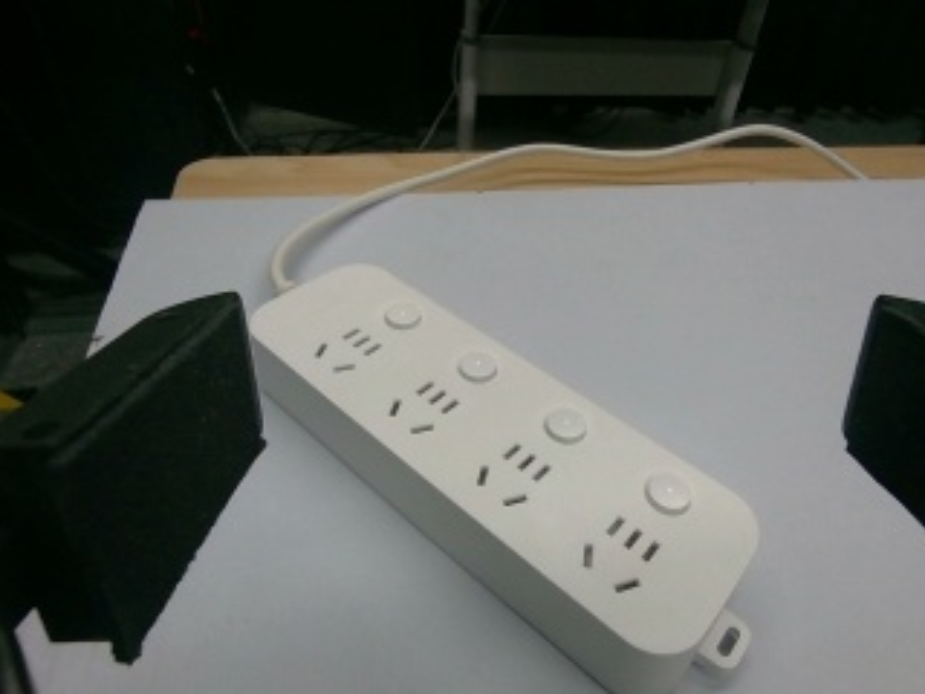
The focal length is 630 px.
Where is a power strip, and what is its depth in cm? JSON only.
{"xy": [501, 446], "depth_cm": 21.5}
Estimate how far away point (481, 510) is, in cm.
19.6
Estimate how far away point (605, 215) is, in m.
0.415
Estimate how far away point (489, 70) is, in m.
1.697
